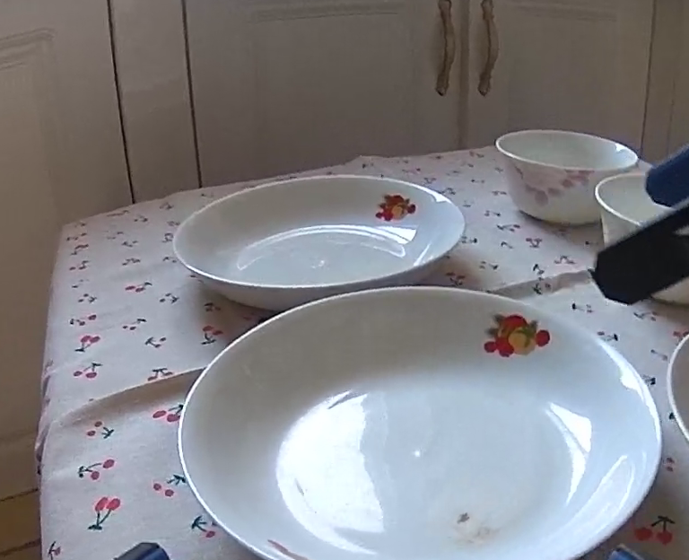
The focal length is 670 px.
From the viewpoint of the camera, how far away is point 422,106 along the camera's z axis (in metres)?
0.913

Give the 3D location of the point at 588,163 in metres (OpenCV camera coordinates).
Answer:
(0.197, -0.100, 0.519)

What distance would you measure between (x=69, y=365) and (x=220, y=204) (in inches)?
6.50

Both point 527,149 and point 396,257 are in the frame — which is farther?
point 527,149

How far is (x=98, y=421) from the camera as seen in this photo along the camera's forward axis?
0.299 m

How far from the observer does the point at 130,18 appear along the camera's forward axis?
2.353 feet

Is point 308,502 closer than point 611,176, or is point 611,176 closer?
point 308,502

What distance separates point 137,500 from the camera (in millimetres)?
247

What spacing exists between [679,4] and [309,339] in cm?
97.2

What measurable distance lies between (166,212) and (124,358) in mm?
218

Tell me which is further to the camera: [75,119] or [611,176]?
[75,119]

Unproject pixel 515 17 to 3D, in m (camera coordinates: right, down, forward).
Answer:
(0.239, -0.390, 0.901)

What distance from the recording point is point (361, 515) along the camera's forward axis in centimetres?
22.8

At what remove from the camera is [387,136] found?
0.912 metres

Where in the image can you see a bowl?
(622,204)

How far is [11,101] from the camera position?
695 mm

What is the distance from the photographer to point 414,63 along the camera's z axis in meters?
0.882

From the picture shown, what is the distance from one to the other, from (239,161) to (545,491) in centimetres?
68.5
